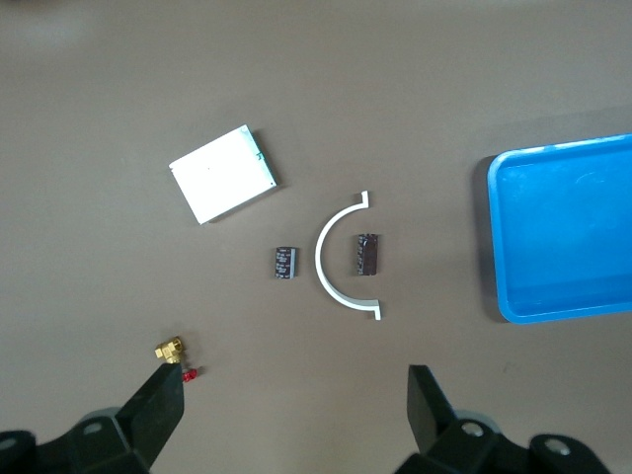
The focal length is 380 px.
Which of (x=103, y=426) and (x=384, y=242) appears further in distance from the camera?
(x=384, y=242)

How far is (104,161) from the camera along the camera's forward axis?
599 millimetres

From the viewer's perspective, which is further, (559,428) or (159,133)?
(559,428)

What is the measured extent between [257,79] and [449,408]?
0.57m

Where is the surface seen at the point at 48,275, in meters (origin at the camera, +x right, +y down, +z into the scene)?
(-0.444, 0.055, 0.623)

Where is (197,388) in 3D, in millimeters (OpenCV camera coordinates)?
(-205, 248, 640)

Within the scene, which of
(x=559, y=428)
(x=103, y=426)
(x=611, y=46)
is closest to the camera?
(x=103, y=426)

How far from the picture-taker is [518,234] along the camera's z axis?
0.59 metres

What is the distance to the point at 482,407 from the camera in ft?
2.07

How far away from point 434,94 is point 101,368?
0.70 m

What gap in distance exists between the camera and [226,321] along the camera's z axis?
625 mm

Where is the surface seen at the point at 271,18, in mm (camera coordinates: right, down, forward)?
(-72, -334, 569)

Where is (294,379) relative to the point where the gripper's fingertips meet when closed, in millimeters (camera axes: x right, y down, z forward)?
(-30, 167, 469)

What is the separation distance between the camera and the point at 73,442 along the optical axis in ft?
0.32

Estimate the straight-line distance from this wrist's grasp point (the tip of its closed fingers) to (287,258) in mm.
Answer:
421

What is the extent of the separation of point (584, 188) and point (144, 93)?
2.271 feet

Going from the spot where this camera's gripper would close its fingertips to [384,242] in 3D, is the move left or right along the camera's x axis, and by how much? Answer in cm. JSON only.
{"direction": "right", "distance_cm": 11.3}

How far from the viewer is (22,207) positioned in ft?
2.00

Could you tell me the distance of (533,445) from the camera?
0.10 m

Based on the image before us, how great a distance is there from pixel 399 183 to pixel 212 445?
1.772 feet

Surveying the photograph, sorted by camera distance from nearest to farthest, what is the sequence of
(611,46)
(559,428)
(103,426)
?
(103,426) → (611,46) → (559,428)

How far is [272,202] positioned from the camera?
601 millimetres

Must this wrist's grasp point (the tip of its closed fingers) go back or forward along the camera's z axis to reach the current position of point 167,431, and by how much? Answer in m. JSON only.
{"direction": "back", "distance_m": 0.027}

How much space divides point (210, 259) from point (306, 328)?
0.19m

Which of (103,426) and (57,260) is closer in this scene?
(103,426)

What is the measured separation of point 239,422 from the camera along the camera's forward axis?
645 mm

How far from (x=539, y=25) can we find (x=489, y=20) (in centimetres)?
7.4
